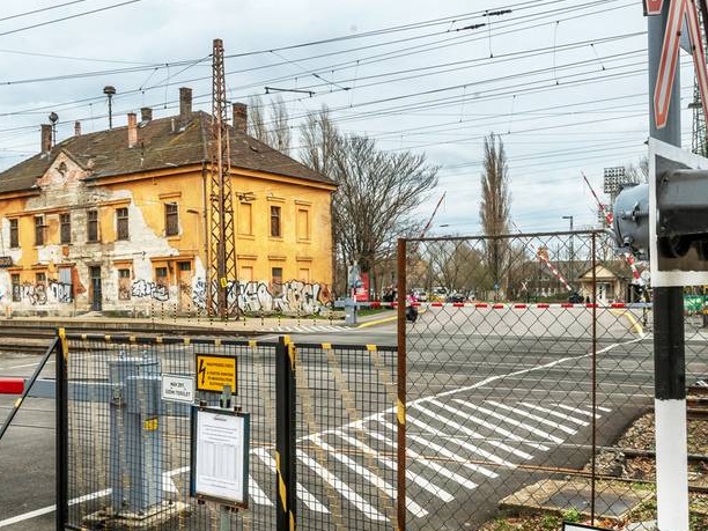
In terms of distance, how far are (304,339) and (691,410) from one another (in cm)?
1663

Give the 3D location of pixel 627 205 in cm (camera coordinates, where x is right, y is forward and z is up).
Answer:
(88, 229, 19)

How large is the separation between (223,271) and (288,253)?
904cm

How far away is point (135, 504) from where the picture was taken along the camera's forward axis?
5946 millimetres

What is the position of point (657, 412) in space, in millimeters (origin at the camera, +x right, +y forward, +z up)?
(953, 2216, -462)

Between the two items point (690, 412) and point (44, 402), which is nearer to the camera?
point (690, 412)

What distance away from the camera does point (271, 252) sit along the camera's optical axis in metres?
41.1

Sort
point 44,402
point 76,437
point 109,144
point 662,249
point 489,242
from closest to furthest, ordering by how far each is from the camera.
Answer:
point 662,249 → point 489,242 → point 76,437 → point 44,402 → point 109,144

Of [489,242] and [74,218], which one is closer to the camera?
[489,242]

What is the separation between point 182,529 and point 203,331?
2299 cm

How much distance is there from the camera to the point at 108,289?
139 ft

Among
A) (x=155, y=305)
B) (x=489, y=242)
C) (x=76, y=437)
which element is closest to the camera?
(x=489, y=242)

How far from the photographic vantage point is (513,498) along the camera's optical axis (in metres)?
6.39

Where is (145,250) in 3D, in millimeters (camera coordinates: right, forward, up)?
(-11947, 40592, 842)

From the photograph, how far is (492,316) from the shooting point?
4574 mm

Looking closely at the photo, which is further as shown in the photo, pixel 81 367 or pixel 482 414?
pixel 482 414

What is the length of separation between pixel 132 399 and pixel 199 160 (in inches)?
1323

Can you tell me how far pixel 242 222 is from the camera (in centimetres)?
3967

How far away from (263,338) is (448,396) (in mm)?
14926

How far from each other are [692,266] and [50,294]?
156 ft

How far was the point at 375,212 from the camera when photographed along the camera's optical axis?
158ft

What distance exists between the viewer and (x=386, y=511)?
631 centimetres

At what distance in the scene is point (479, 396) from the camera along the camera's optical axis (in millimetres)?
13089
